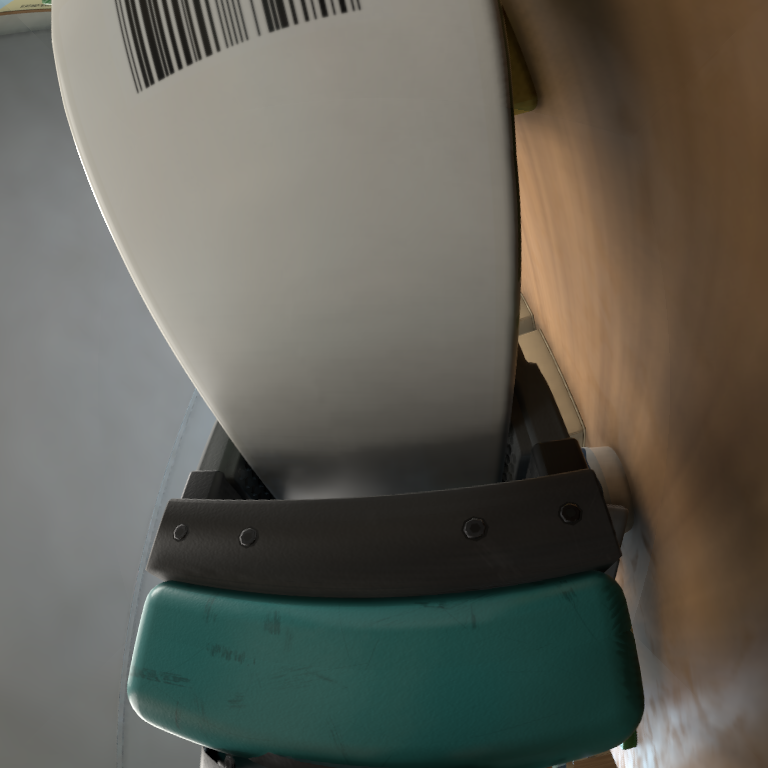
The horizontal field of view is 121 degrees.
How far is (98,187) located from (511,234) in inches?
2.59

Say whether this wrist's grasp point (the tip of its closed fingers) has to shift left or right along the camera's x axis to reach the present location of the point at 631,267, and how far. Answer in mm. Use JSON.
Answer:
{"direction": "right", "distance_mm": 74}

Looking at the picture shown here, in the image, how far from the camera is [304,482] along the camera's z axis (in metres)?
0.093

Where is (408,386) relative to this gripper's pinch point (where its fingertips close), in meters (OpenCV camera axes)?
(0.005, 0.002, -0.063)

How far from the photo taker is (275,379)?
6.7 cm

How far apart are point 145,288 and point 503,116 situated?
0.062m

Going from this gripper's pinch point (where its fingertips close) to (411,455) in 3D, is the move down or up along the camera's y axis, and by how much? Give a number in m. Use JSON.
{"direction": "down", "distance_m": 0.019}

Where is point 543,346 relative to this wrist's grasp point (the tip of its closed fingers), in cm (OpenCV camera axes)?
(13.5, -3.0, 15.6)

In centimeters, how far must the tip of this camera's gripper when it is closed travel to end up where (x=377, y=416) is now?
5.8

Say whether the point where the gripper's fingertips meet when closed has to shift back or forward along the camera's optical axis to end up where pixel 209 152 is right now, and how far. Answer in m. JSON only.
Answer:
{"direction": "back", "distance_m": 0.093}

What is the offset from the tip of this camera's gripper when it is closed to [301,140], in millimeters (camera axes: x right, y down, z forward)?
(-10, -29, -93)

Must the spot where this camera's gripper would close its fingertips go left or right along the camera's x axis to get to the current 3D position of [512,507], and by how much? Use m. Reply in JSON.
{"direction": "right", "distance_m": 0.023}

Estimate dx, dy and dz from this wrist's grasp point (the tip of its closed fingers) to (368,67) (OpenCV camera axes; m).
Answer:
(-0.002, -0.036, -0.099)

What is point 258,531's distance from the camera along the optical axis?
6.5 centimetres

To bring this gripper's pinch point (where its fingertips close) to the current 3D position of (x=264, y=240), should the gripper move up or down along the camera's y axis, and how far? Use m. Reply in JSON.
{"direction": "up", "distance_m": 0.019}

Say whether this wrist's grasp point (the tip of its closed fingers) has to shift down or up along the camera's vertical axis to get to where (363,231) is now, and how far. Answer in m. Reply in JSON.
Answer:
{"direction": "up", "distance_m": 0.019}

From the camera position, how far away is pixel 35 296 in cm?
108.0

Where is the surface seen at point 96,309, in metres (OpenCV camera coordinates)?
(-1.464, -0.379, 1.425)

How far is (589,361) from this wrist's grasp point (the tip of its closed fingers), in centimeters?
11.7

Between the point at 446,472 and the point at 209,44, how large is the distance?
0.318 ft
